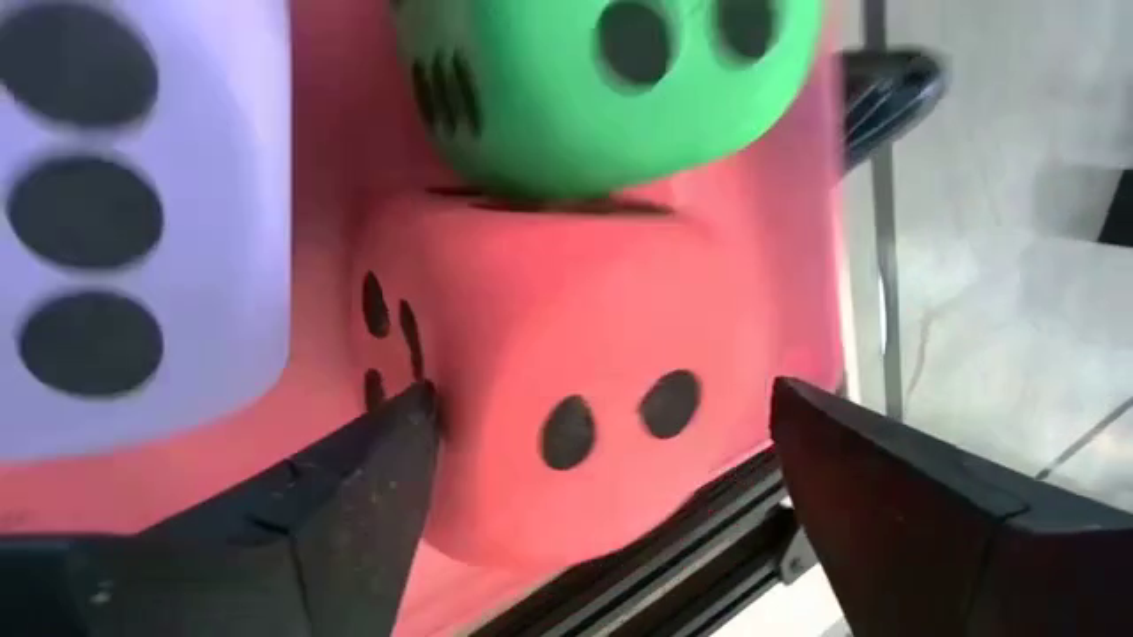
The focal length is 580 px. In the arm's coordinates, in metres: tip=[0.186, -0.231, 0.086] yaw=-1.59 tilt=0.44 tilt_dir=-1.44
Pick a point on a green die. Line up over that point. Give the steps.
Green die: at (602, 80)
Going straight down, the gripper lands at: (607, 401)
Offset right in the image ~ 0.003 m
Offset up in the image ~ 0.059 m
Image right, in the arm's axes = (cos(yaw), sin(yaw)) = (cos(-1.59), sin(-1.59)) = (-0.019, -1.000)
Image up, in the arm's axes = (-sin(yaw), cos(yaw)) = (1.000, -0.019)
Move = offset right * image right + offset up * image up = 0.003 * (-0.019, -1.000) + 0.059 * (1.000, -0.019) = (0.059, -0.004) m
New position = tip + move = (0.186, -0.231) + (0.059, -0.004) = (0.245, -0.235) m
Length of the move = sqrt(0.059**2 + (-0.004)**2) = 0.059 m
Already lined up (within 0.02 m)? 0.059 >= 0.02, so no
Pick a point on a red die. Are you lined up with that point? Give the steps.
Red die: at (585, 383)
Going straight down, the gripper lands at: (607, 401)
Offset right in the image ~ -0.005 m
Offset up in the image ~ 0.005 m
Image right, in the arm's axes = (cos(yaw), sin(yaw)) = (cos(-1.59), sin(-1.59)) = (-0.019, -1.000)
Image up, in the arm's axes = (-sin(yaw), cos(yaw)) = (1.000, -0.019)
Move = offset right * image right + offset up * image up = -0.005 * (-0.019, -1.000) + 0.005 * (1.000, -0.019) = (0.005, 0.005) m
New position = tip + move = (0.186, -0.231) + (0.005, 0.005) = (0.191, -0.226) m
Length of the move = sqrt(0.005**2 + 0.005**2) = 0.007 m
Lined up (within 0.02 m)? 0.007 < 0.02, so yes
